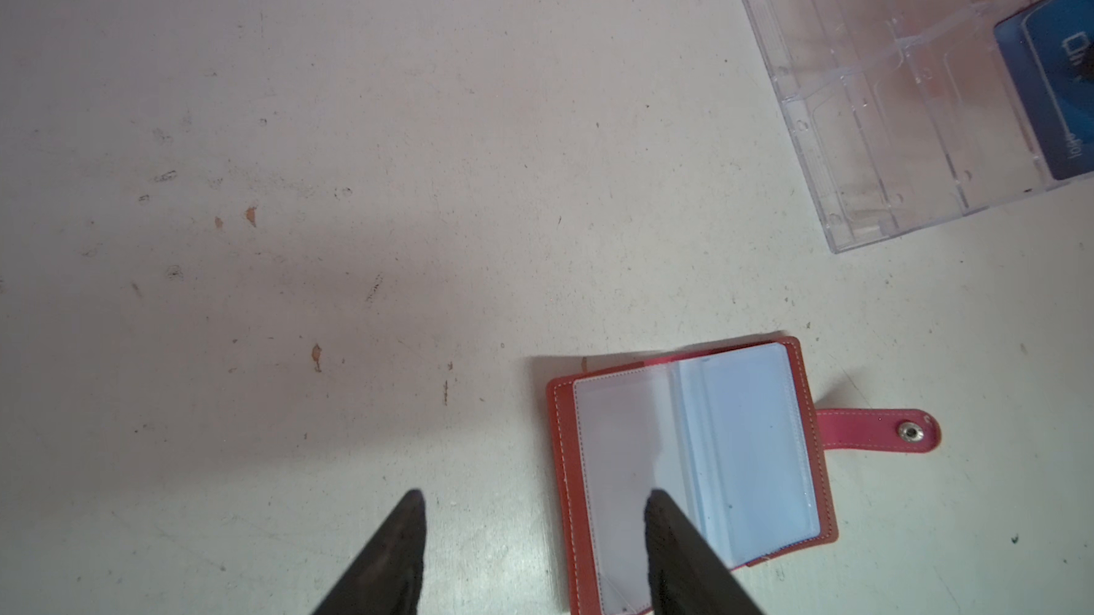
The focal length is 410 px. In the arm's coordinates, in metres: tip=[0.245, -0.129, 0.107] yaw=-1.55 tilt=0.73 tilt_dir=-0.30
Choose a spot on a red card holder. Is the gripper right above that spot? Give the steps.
Red card holder: at (907, 431)
Spot straight below the gripper: (473, 452)
Gap right in the image ≈ 0.221 m
Gap up in the image ≈ 0.004 m
Image right, in the arm's axes = (cos(yaw), sin(yaw)) = (cos(-1.55), sin(-1.55)) = (0.021, -1.000)
Image up, in the arm's axes = (-sin(yaw), cos(yaw)) = (1.000, 0.021)
Move = gap right × image right + gap up × image up = 0.221 × (0.021, -1.000) + 0.004 × (1.000, 0.021) = (0.009, -0.221) m
Target = tip + move = (0.245, -0.129) + (0.009, -0.221) = (0.254, -0.350) m
Distance to move = √(0.009² + (-0.221)²) = 0.221 m
Lined up (within 0.02 m)? 0.221 ≥ 0.02, so no
